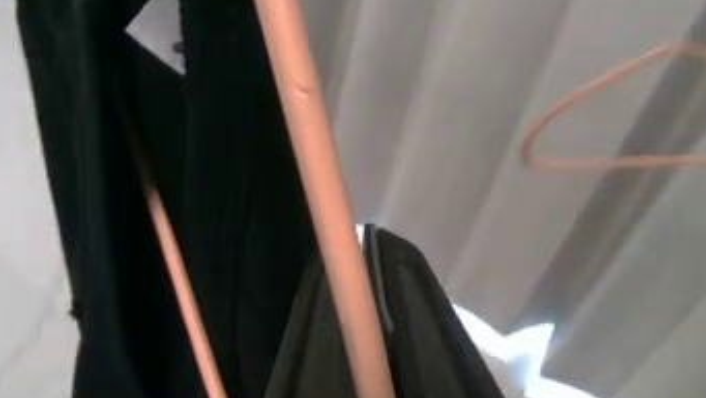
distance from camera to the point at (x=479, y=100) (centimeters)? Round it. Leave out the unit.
117
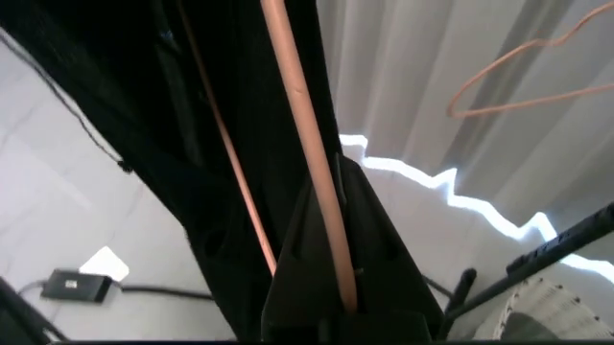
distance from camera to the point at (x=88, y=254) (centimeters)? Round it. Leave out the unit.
117
